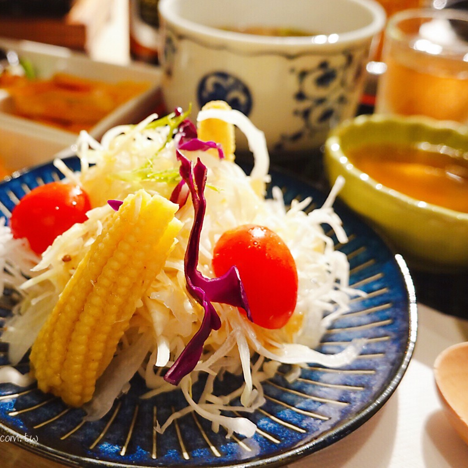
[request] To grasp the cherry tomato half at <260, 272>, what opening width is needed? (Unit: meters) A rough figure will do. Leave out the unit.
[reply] 0.02
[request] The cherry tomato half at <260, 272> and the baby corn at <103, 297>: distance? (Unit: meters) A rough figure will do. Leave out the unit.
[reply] 0.04
